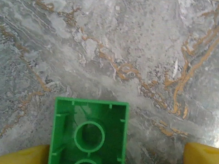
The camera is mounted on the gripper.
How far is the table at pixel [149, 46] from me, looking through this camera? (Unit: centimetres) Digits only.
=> 10.2
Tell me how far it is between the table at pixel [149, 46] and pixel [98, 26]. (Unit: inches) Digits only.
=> 1.2
